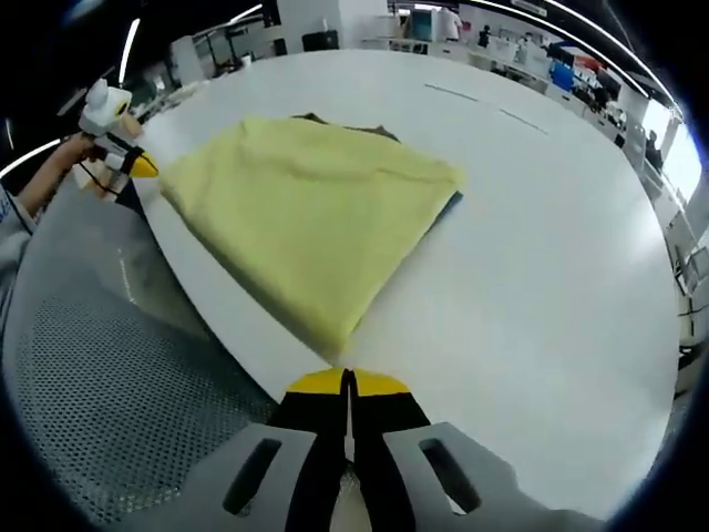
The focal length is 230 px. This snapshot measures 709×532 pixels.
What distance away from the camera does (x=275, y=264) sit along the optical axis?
17.1cm

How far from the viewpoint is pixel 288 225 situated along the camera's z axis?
0.623 feet

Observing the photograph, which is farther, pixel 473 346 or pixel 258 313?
pixel 258 313

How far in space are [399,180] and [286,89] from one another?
1.569 feet

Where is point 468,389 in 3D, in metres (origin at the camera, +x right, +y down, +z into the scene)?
(0.070, 0.074, 0.114)

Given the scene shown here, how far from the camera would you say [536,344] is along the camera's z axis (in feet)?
0.392

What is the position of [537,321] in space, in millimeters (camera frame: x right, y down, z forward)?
(136, 40, 127)

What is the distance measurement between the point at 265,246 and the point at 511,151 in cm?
32.8

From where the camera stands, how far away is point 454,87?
0.393 metres

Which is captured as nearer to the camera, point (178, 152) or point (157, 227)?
point (157, 227)

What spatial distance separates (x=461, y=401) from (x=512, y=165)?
268 millimetres

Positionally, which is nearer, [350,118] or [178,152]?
[350,118]

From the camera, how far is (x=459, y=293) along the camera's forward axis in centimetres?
14.8

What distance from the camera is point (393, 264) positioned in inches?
6.30

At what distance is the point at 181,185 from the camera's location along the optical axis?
251mm

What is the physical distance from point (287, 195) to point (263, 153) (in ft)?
0.316

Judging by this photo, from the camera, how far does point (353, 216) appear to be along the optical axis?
188 millimetres

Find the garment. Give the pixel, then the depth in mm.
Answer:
(305, 210), 197 mm
